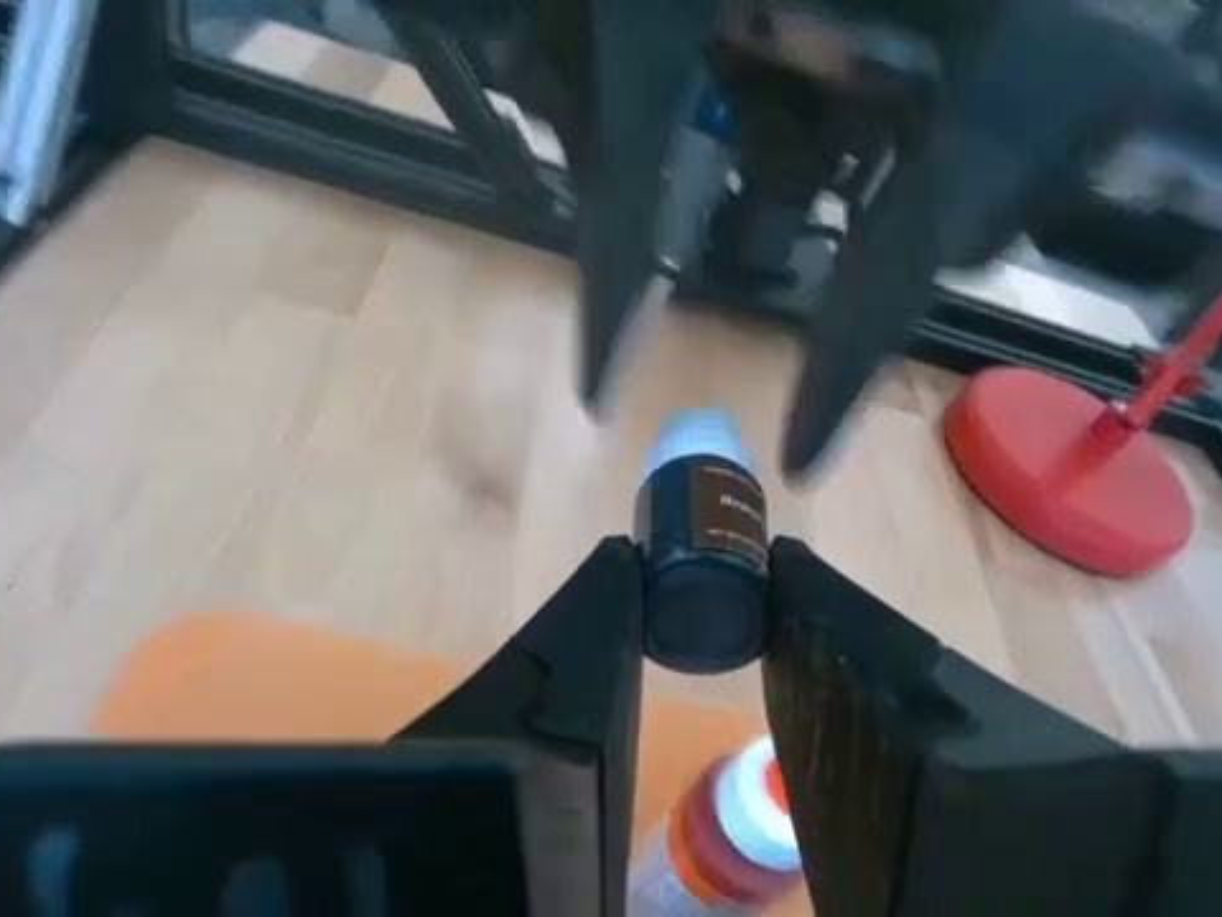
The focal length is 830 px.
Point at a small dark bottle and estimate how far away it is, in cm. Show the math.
Pixel: (701, 500)
Endpoints: (643, 546), (767, 537)
Span in pixels = √((767 − 643)² + (546 − 537)²) = 124 px
Real span ≈ 1.6 cm
Distance = focal length × real span / span in pixels = 830 × 1.6 / 124 = 10.7 cm
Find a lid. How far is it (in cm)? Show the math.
Pixel: (752, 798)
Endpoints: (739, 753), (765, 867)
Span in pixels = √((765 − 739)² + (867 − 753)²) = 117 px
Real span ≈ 2.6 cm
Distance = focal length × real span / span in pixels = 830 × 2.6 / 117 = 18.4 cm
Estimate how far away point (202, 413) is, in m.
0.332
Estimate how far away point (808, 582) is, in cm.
9.2
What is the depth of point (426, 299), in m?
0.426
